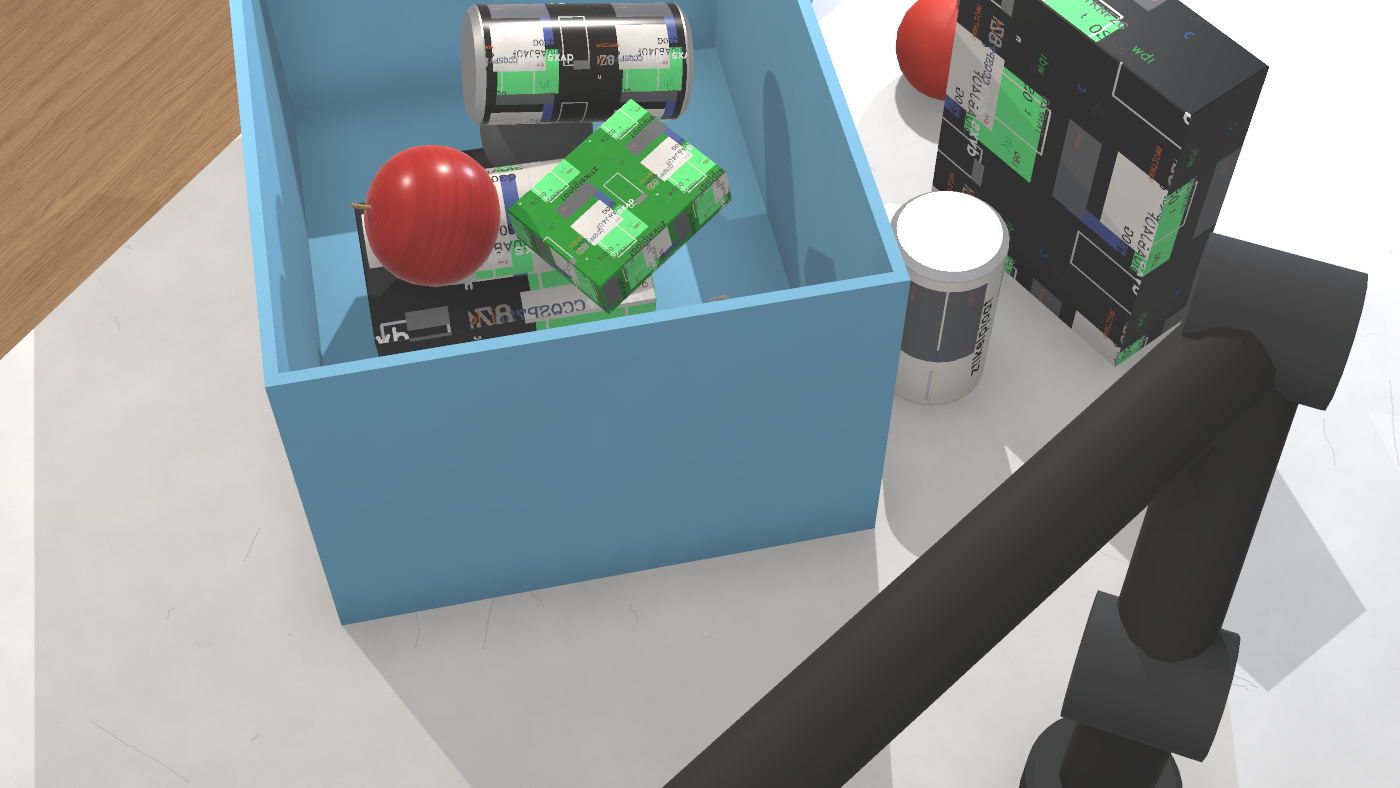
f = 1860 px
Q: What is the depth value of the box @ (620, 205) (centimeters)?
A: roughly 97.2 centimeters
Q: Camera-to-can @ (948, 293) range (centimeters)?
A: roughly 100.9 centimeters
Q: distance camera pixel (1247, 88)
I need it in centimeters.
A: roughly 96.4 centimeters
Q: Estimate the camera's range to pixel (961, 310). I need it in centimeters.
A: roughly 102.2 centimeters
Q: How far away from the viewer does pixel (962, 434) sit (centimeters)?
A: roughly 108.6 centimeters
Q: Looking at this photo, what's the depth of pixel (606, 485) (centimeters)?
A: roughly 95.6 centimeters
